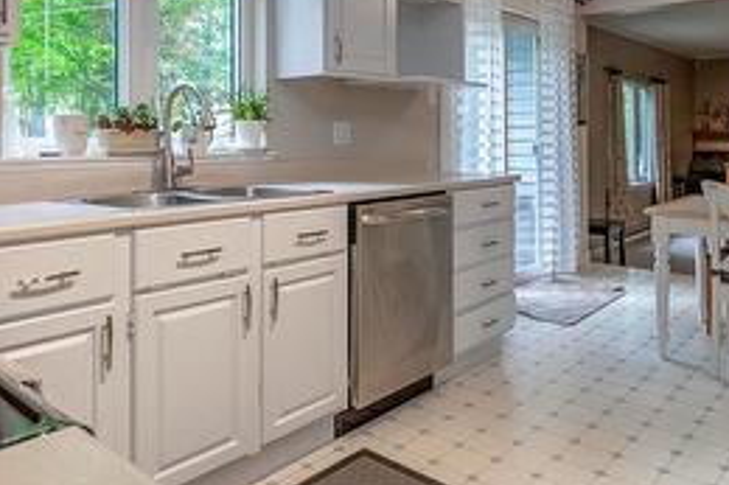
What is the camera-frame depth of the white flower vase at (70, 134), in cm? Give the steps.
Edge pixels: (69, 111), (69, 157)
Physical size parallel to the image plane ≈ 15.4 cm
Size in pixels = 157 - 111 = 46 px
Focal length ≈ 650 px
Depth = focal length · physical size / size in pixels = 650 · 15.4 / 46 = 217.6 cm
